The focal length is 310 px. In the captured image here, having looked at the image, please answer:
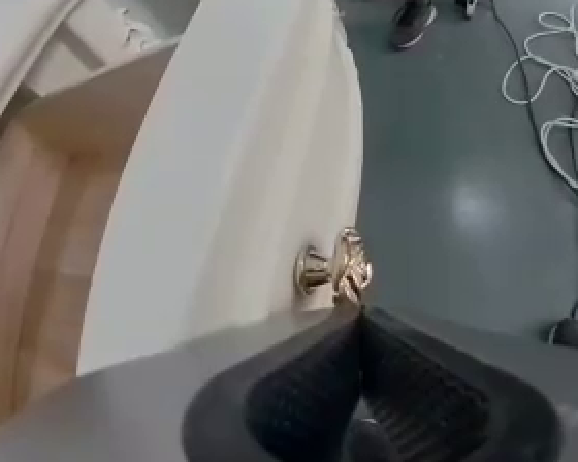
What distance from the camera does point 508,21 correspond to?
2.611 feet

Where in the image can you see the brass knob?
[333, 273]

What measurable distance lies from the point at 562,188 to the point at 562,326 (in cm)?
36.7

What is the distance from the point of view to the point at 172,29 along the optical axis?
90.8cm

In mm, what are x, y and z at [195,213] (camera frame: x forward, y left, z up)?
(108, 32, 5)

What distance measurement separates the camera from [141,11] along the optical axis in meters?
0.768

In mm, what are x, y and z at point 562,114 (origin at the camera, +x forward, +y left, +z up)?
(656, -811, 314)

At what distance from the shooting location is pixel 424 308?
27.84 inches

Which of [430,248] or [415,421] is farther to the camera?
[430,248]

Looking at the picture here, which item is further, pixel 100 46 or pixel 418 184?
pixel 418 184

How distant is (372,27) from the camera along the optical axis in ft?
3.341

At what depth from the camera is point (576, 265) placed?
576mm

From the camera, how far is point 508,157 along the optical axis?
703 mm

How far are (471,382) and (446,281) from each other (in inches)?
28.66

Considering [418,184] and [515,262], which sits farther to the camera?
[418,184]

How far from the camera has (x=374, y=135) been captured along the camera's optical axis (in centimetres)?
88.1

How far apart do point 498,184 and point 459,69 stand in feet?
1.451

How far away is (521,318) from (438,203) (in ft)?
1.168
